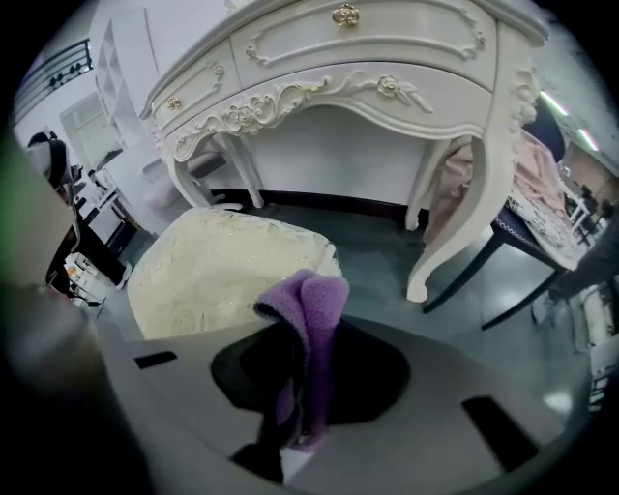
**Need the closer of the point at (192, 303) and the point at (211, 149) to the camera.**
Going with the point at (192, 303).

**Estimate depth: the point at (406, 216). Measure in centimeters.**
About 63.6cm.

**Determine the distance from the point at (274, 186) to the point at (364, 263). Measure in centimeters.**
The distance is about 69.7cm.

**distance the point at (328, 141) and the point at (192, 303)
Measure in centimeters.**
roughly 70.7cm

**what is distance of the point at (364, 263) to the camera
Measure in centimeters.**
Estimated at 61.2cm.

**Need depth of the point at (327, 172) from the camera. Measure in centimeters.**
Around 68.4cm.

